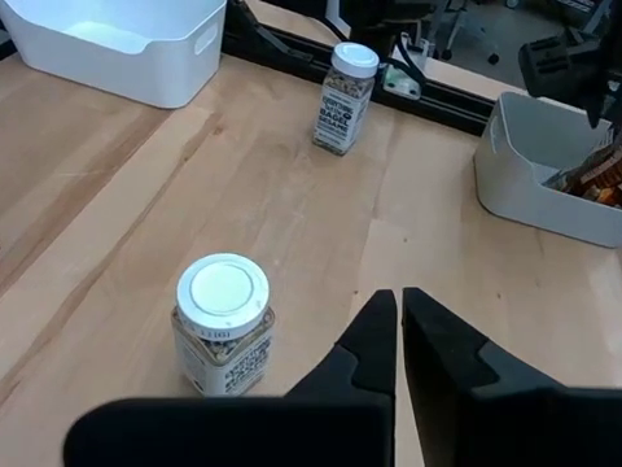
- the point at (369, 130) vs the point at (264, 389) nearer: point at (264, 389)
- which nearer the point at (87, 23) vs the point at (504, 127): point at (504, 127)
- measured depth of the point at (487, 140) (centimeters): 46.4
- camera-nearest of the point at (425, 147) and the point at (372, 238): point at (372, 238)
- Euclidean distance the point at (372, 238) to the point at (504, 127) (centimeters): 18.5
